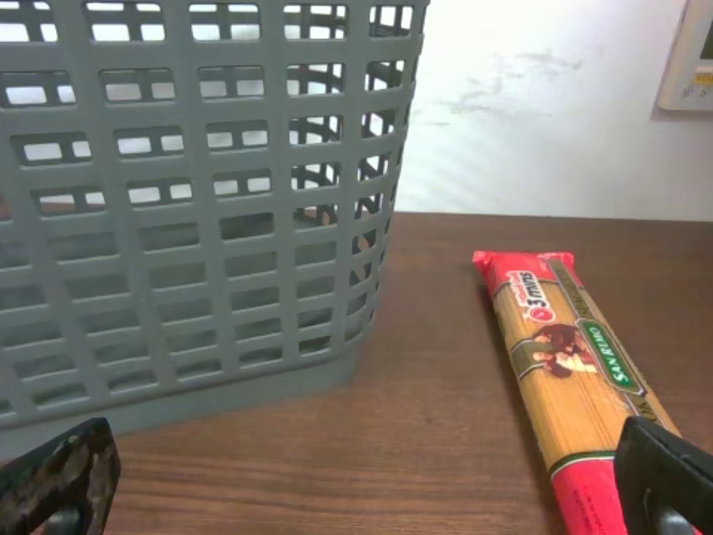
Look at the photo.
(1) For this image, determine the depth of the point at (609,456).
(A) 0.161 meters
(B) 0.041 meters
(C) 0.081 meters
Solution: (C) 0.081 meters
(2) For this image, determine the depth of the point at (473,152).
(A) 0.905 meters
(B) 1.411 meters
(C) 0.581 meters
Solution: (C) 0.581 meters
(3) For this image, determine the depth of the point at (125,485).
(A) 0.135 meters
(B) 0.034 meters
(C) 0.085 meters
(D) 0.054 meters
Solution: (C) 0.085 meters
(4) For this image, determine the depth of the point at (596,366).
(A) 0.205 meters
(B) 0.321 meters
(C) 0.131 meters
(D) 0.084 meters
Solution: (B) 0.321 meters
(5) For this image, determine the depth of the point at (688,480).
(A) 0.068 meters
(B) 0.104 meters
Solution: (A) 0.068 meters
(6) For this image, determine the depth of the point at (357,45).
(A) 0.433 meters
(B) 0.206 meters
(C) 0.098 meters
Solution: (B) 0.206 meters
